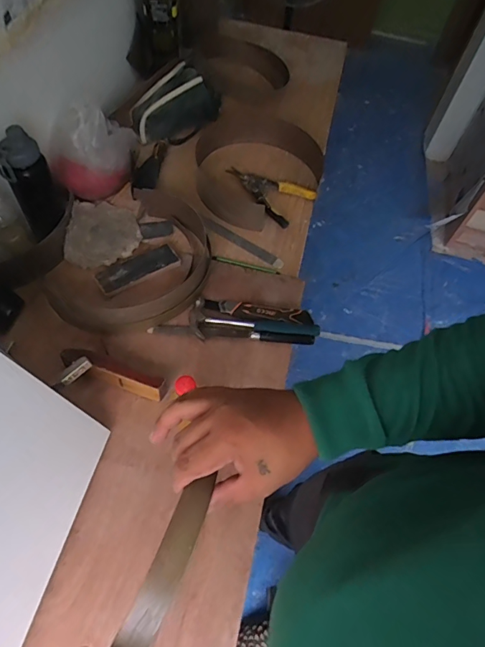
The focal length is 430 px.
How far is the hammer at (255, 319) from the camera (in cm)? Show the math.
Edges: (190, 318), (319, 327)
Physical size across the view ≈ 26.0 cm
Size in pixels = √((319 - 190)² + (327 - 318)²) = 129 px
Distance from the camera = focal length × physical size / size in pixels = 430 × 26.0 / 129 = 86.7 cm
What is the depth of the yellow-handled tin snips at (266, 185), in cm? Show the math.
Edges: (230, 168), (287, 227)
Physical size across the view ≈ 21.1 cm
Size in pixels = √((287 - 230)² + (227 - 168)²) = 82 px
Distance from the camera = focal length × physical size / size in pixels = 430 × 21.1 / 82 = 110.6 cm
